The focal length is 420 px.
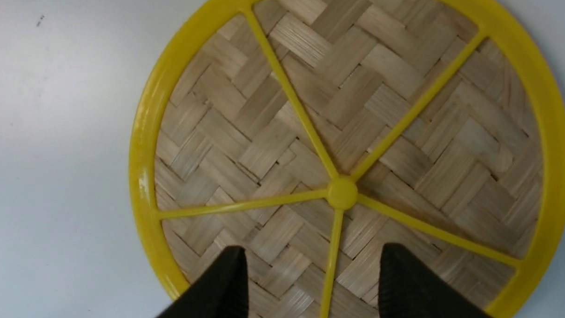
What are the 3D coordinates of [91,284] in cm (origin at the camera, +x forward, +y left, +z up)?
(24.6, 10.9, -7.2)

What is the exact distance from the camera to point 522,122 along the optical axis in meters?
0.20

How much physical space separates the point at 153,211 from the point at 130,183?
0.065 ft

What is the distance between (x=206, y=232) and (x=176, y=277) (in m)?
0.03

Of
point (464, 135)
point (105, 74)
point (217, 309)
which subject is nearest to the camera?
point (217, 309)

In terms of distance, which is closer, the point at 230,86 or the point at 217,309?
the point at 217,309

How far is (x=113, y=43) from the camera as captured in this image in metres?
0.23

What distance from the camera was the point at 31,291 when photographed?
0.827 feet

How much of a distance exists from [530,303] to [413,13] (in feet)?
0.52

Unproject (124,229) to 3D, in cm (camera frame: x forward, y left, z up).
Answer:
(24.0, 8.9, -4.0)

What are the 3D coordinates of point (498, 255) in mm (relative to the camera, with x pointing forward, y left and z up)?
(199, -104, -46)

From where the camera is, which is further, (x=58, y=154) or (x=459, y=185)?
(x=58, y=154)

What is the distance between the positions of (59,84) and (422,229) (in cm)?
20.5

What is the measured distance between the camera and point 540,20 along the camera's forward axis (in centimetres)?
20.3

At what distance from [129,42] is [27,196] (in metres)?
0.10

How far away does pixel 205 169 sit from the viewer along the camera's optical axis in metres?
0.21

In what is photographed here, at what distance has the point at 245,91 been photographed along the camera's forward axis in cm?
20.7

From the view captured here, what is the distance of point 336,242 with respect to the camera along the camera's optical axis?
0.20m

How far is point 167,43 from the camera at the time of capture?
227mm

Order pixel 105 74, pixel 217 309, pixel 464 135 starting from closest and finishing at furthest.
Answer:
1. pixel 217 309
2. pixel 464 135
3. pixel 105 74

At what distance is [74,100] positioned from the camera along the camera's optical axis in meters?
0.24

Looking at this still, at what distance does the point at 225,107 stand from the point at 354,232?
8.8cm

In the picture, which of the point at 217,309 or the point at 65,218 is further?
the point at 65,218
